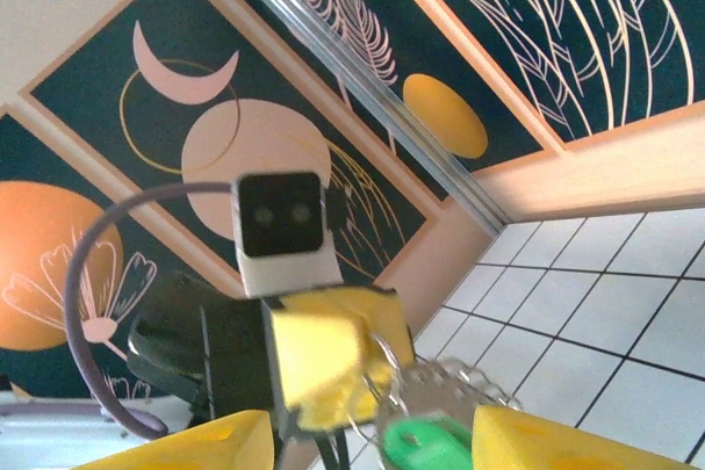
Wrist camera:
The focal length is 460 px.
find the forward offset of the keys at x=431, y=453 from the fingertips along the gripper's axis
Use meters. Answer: 0.025 m
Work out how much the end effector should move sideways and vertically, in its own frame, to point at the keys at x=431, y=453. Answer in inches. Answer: right by 0.7 in / down by 1.4 in
